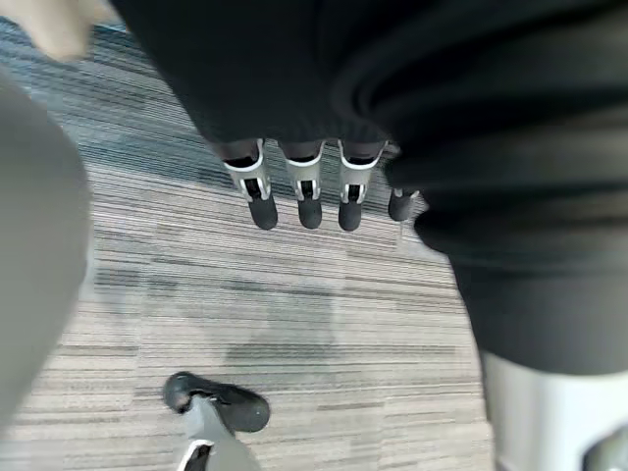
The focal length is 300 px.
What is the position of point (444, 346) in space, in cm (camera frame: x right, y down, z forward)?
(27.2, 22.8, 66.4)

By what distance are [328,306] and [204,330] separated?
0.228 m

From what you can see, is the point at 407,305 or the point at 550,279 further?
the point at 407,305

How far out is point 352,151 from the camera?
129mm

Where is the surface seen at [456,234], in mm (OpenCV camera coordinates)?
(31, -2, 68)

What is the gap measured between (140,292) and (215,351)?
16.4 cm

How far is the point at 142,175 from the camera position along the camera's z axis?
52.0 centimetres

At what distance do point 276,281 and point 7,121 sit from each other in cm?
44.1

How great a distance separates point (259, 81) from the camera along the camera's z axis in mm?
69

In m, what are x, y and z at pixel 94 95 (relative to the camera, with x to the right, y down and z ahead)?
(-0.386, -0.253, 0.504)

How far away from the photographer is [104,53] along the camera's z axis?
1.661 ft

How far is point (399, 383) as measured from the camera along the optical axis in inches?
25.04

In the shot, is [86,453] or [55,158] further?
[86,453]

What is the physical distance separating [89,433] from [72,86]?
0.575 meters

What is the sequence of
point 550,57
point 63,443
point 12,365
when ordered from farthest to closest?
point 63,443, point 12,365, point 550,57

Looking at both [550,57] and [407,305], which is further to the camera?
[407,305]

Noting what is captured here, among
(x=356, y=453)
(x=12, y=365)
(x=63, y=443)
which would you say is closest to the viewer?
(x=12, y=365)

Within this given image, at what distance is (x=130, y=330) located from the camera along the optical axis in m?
0.510

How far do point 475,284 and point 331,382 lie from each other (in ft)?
1.895

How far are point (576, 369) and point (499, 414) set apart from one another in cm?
2.8

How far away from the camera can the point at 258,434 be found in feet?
1.817

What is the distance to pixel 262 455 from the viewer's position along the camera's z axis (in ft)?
1.835

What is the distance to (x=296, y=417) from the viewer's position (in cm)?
57.4
